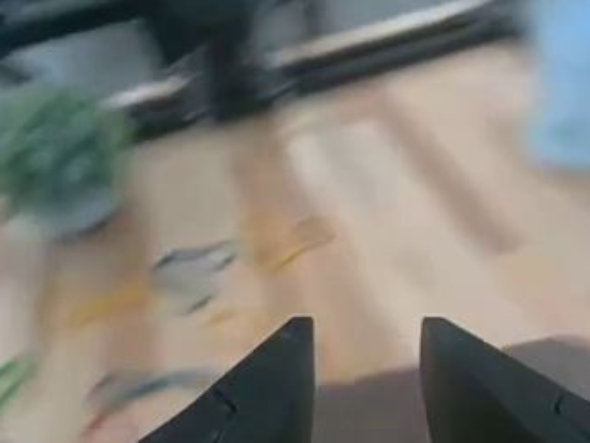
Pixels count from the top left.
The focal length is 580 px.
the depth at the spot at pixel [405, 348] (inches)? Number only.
16

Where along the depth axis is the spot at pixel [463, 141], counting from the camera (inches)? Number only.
24

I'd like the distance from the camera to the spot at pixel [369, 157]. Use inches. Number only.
24

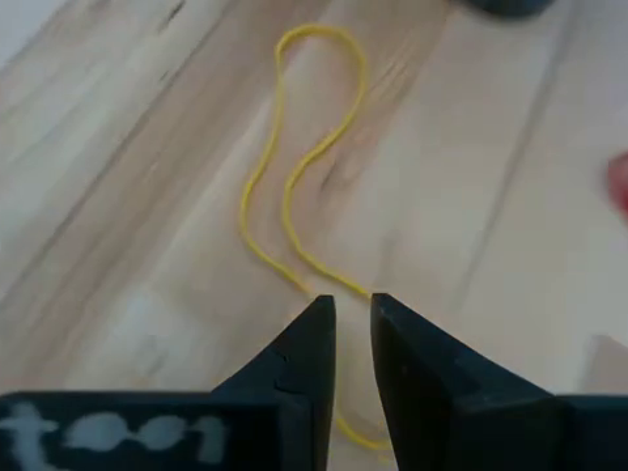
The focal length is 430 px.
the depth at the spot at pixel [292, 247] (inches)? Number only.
5

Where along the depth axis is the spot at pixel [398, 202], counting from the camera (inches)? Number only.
6

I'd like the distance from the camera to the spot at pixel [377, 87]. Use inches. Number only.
6

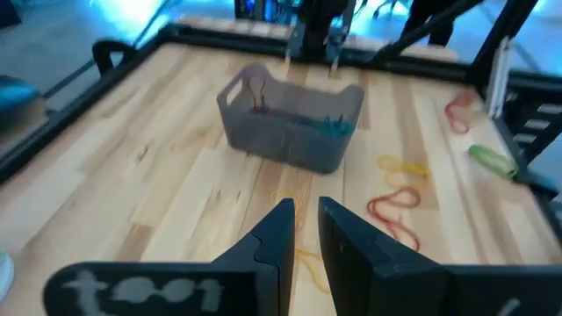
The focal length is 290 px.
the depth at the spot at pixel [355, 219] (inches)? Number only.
3

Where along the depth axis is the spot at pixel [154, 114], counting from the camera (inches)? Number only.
20

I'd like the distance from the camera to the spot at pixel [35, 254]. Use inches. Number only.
12

